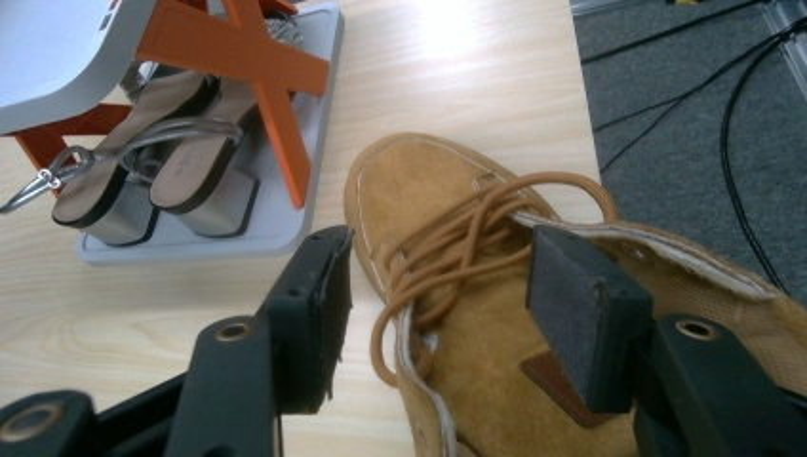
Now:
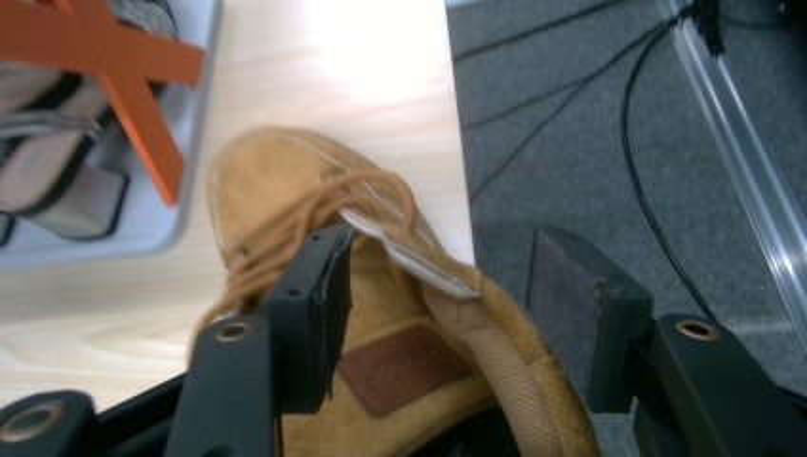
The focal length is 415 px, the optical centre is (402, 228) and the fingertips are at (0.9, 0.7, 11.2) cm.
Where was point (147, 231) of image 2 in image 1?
[276, 232]
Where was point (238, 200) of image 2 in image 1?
[386, 202]
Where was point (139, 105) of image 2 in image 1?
[281, 112]
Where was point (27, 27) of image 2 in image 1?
[209, 39]
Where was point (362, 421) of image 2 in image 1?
[575, 431]
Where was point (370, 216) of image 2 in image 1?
[548, 218]
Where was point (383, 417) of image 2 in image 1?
[595, 429]
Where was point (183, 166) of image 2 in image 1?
[310, 172]
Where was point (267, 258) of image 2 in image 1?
[428, 259]
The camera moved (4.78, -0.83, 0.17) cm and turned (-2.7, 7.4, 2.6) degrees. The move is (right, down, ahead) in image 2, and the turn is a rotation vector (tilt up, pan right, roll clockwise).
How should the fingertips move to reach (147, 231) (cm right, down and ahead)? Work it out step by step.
In image 1: (276, 232)
Lens distortion: small
Without the rotation = (276, 232) rotated by (2.7, -7.4, -2.6) degrees = (215, 219)
Parallax in x = 215 - 147 = 68 px
Pixels from centre = 215 - 402 = -187 px
Depth = (focal length × move right - pixels from centre × move ahead) / parallax = (415 × 4.78 - (-187) × 0.17) / 68 = (1983.7 - (-31.79)) / 68 = 2015.49 / 68 = 29.6 cm
Right of the camera = (x - centre x) × depth / focal length = (147 - 402) × 29.6 / 415 = -18.2 cm
Down from the camera = (y - centre y) × depth / focal length = (231 - 228) × 29.6 / 415 = 0.2 cm
Offset = (right, down, depth) - fingertips = (-18.2, 0.2, 29.6) - (0.9, 0.7, 11.2) = (-19.1, -0.5, 18.4) cm
If I closed now, would that point be between the fingertips? no
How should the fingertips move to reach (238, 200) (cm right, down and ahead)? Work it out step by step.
In image 1: (386, 202)
Lens distortion: small
Without the rotation = (386, 202) rotated by (2.7, -7.4, -2.6) degrees = (330, 184)
Parallax in x = 330 - 238 = 92 px
Pixels from centre = 330 - 402 = -72 px
Depth = (focal length × move right - pixels from centre × move ahead) / parallax = (415 × 4.78 - (-72) × 0.17) / 92 = (1983.7 - (-12.24)) / 92 = 1995.94 / 92 = 21.7 cm
Right of the camera = (x - centre x) × depth / focal length = (238 - 402) × 21.7 / 415 = -8.6 cm
Down from the camera = (y - centre y) × depth / focal length = (200 - 228) × 21.7 / 415 = -1.5 cm
Offset = (right, down, depth) - fingertips = (-8.6, -1.5, 21.7) - (0.9, 0.7, 11.2) = (-9.5, -2.2, 10.5) cm
If I closed now, would that point be between the fingertips? no
